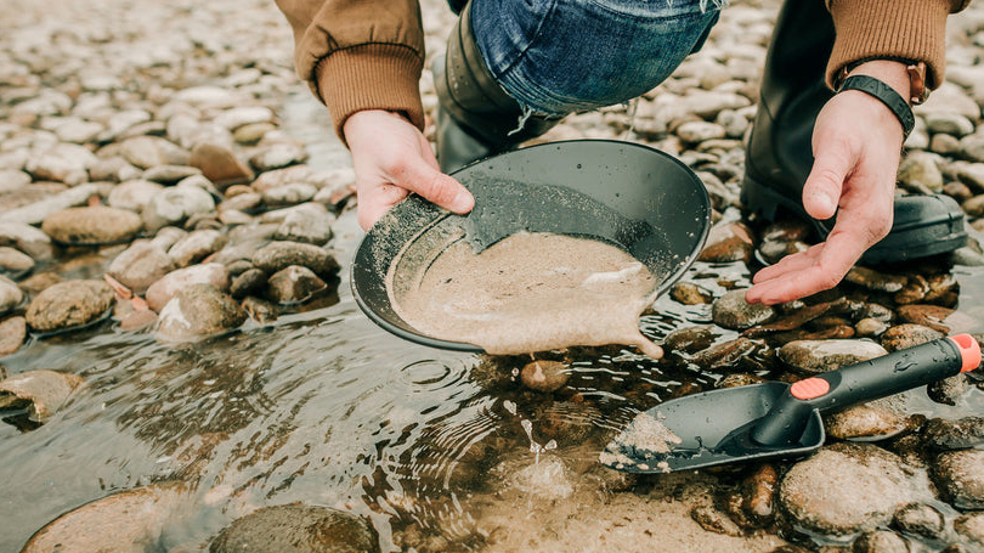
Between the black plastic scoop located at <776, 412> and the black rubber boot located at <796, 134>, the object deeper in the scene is the black rubber boot.
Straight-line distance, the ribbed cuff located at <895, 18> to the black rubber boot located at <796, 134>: 20.6 cm.
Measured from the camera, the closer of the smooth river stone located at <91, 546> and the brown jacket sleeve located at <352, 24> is the smooth river stone.
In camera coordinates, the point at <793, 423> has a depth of 62.1 cm.
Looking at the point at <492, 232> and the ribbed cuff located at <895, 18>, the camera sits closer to the ribbed cuff located at <895, 18>.
